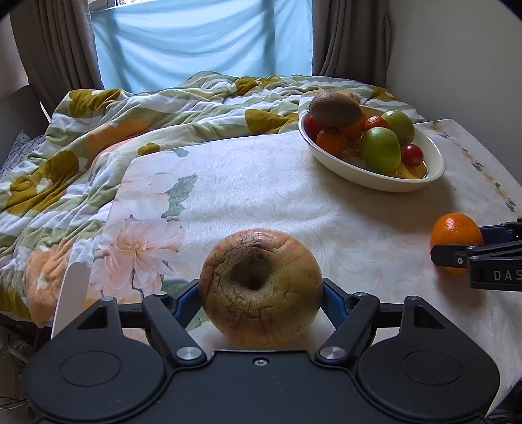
Question: What's the wrinkled yellow-red apple's width?
(1) 0.132 m (2) 0.062 m
Answer: (2)

Question: Find the distance between the wrinkled yellow-red apple and the camera.
(1) 0.200 m (2) 0.036 m (3) 0.113 m (4) 0.064 m
Answer: (3)

Question: Quick check: how far is the flowered quilt near (57, 199) from the blue sheet near (153, 44)?
(1) 1.044 m (2) 0.722 m (3) 0.345 m (4) 0.499 m
Answer: (1)

Question: depth of the blue sheet
(1) 0.543 m (2) 0.299 m (3) 0.986 m (4) 1.793 m
Answer: (3)

